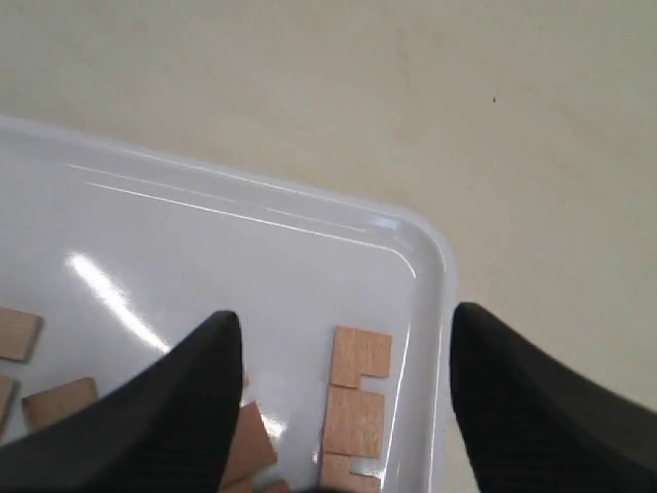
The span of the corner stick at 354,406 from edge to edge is 2.6 cm.
